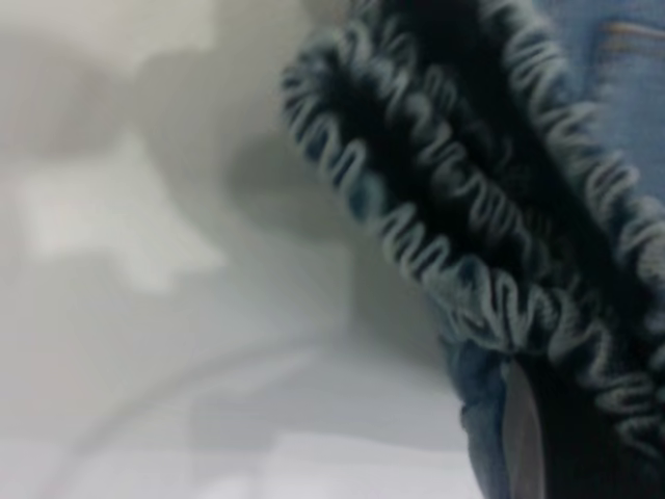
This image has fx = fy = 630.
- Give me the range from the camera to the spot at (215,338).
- approx. 14.5 cm
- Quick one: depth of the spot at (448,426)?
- approx. 17.8 cm
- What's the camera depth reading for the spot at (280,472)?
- approx. 15.5 cm
